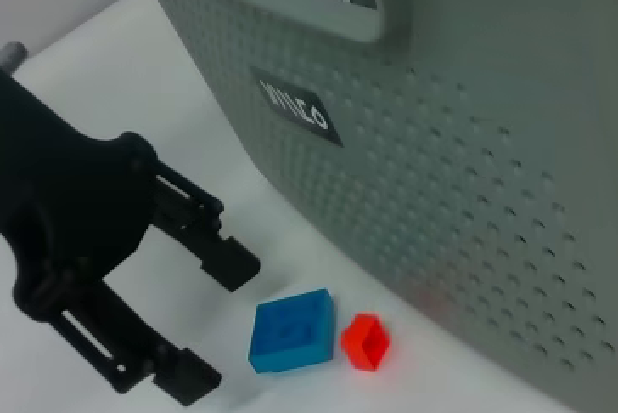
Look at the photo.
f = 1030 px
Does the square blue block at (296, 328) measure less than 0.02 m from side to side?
Nope.
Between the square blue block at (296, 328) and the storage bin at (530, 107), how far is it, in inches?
I'd say 8.0 in.
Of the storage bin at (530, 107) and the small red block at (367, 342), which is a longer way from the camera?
The small red block is more distant.
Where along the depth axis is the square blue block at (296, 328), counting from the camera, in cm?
Depth: 41.1 cm.
